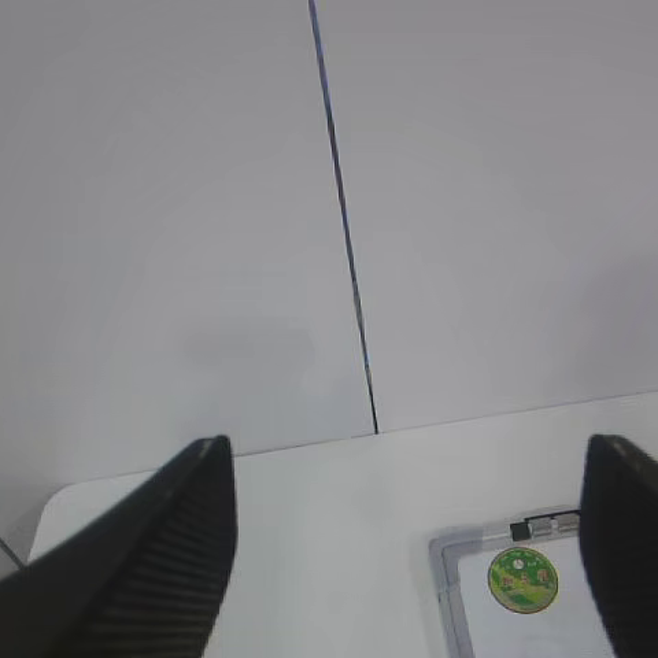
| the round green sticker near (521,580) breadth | 2.2 inches. |
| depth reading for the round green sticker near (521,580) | 21.0 inches. |
